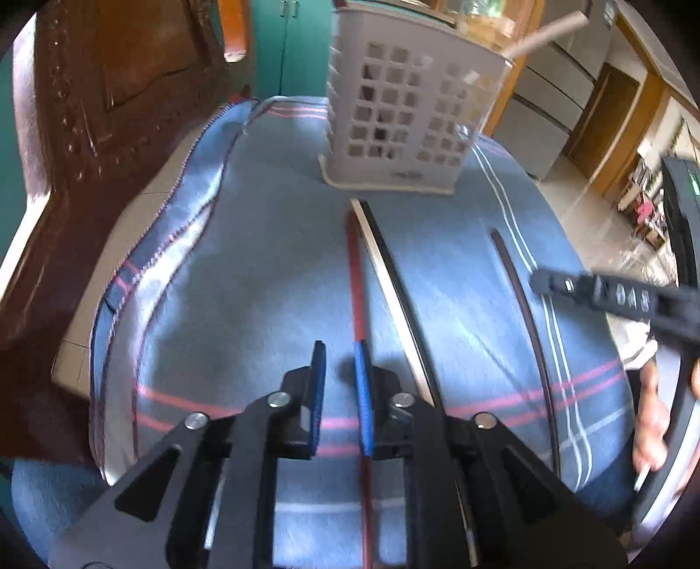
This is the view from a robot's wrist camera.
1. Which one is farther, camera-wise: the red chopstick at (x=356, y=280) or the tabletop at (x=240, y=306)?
red chopstick
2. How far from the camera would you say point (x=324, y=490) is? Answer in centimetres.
10.2
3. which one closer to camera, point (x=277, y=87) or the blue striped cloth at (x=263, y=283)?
blue striped cloth at (x=263, y=283)
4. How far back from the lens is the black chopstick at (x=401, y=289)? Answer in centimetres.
17.5
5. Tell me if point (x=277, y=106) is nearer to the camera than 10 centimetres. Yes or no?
No.
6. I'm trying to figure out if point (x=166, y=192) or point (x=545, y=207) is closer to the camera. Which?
point (x=166, y=192)
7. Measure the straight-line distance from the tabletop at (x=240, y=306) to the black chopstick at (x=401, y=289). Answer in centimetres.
10.2
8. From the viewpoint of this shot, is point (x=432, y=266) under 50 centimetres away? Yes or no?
Yes.
